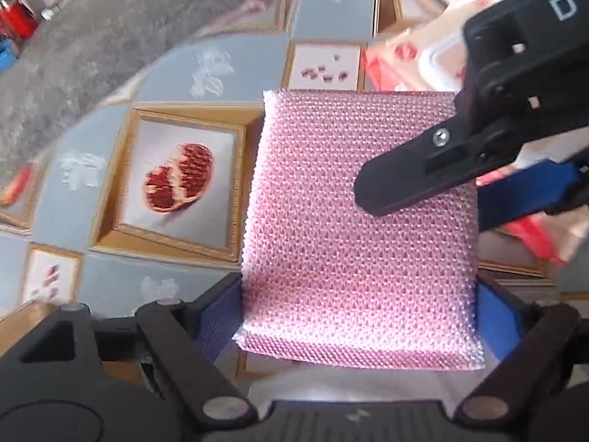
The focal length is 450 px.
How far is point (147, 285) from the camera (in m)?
0.259
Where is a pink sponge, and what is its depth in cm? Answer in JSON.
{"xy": [358, 222], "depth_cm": 14.0}
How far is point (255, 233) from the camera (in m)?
0.143
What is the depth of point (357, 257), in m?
0.137
